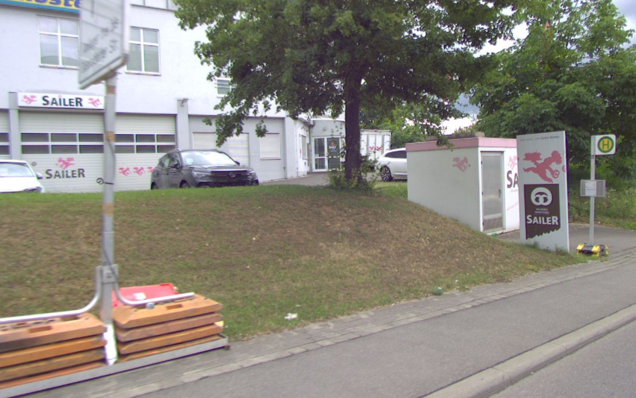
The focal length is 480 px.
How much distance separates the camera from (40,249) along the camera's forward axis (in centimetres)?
536

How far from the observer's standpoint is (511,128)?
658 inches

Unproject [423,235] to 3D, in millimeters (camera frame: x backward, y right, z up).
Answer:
(-8550, 1891, -634)

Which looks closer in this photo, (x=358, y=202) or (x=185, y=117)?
(x=358, y=202)

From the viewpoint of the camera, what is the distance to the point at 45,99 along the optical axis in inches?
791

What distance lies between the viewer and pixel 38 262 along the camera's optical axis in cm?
513

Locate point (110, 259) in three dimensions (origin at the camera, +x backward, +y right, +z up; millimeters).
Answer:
(-5533, -2387, -669)

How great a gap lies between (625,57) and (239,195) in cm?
1570

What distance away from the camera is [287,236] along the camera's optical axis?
7.24m

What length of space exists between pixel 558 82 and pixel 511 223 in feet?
19.8

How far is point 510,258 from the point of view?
8.44 metres

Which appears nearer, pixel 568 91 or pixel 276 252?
pixel 276 252

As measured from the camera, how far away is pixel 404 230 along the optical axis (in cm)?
852

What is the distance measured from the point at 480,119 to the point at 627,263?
11.5 metres

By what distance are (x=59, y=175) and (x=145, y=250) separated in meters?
17.7

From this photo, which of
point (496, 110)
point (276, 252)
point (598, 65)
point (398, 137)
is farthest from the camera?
point (398, 137)

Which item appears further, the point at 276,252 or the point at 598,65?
the point at 598,65

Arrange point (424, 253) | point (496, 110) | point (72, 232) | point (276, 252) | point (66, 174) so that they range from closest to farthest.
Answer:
point (72, 232) → point (276, 252) → point (424, 253) → point (496, 110) → point (66, 174)

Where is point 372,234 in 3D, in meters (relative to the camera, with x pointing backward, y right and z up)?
(-8.03, 0.92, -0.58)

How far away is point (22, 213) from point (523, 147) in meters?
9.21

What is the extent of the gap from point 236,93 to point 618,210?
13.2 meters

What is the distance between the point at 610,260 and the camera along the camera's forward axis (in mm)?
9468

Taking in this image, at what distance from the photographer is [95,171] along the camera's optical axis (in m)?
21.7
